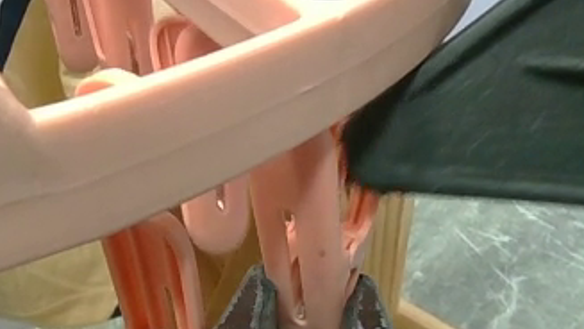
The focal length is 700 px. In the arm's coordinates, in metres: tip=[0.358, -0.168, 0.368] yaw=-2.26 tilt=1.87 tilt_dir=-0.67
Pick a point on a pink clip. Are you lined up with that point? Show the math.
Pink clip: pixel (317, 236)
Spot straight below the gripper: below the image
Error right in the image ≈ -0.001 m
Error up in the image ≈ -0.015 m (measured in the arm's xy plane; from this camera angle, the point appears above the landing spot)
Image right, in the arm's axes = (cos(yaw), sin(yaw)) = (cos(-2.26), sin(-2.26)) = (-0.636, -0.772)
Image up, in the arm's axes = (-sin(yaw), cos(yaw)) = (0.772, -0.636)
Move = error right × image right + error up × image up = -0.001 × (-0.636, -0.772) + (-0.015) × (0.772, -0.636) = (-0.011, 0.010) m
Target = tip + move = (0.358, -0.168) + (-0.011, 0.010) = (0.347, -0.158) m
Distance to move = √((-0.011)² + 0.010²) = 0.015 m
Lined up (within 0.02 m)? 0.015 < 0.02, so yes
